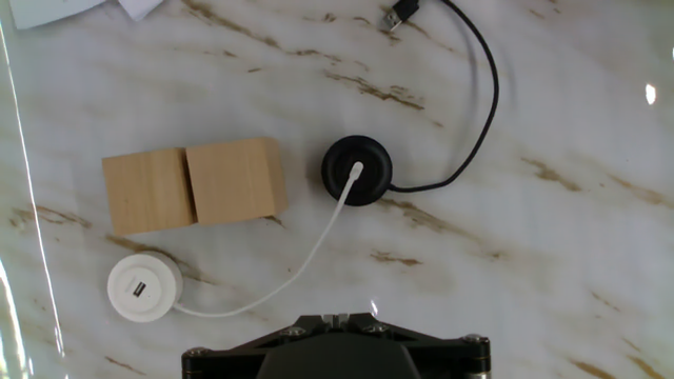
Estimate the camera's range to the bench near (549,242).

The scene depth at the bench near (549,242) is 40.8 cm.

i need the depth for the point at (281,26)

The point at (281,26) has a depth from the camera of 40.3 cm.

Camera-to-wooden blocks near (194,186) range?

The image puts the wooden blocks near (194,186) at a depth of 36.0 cm.

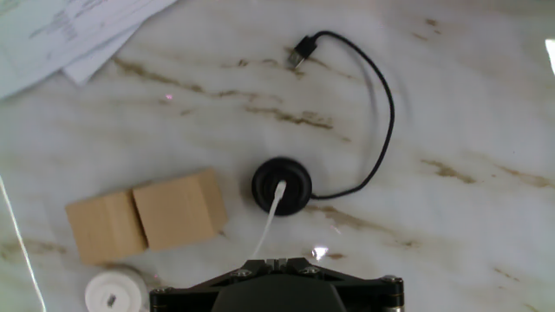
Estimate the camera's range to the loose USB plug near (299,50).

The scene depth at the loose USB plug near (299,50) is 37.7 cm.

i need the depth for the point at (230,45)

The point at (230,45) has a depth from the camera of 38.6 cm.

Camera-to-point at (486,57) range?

The image puts the point at (486,57) at a depth of 37.3 cm.

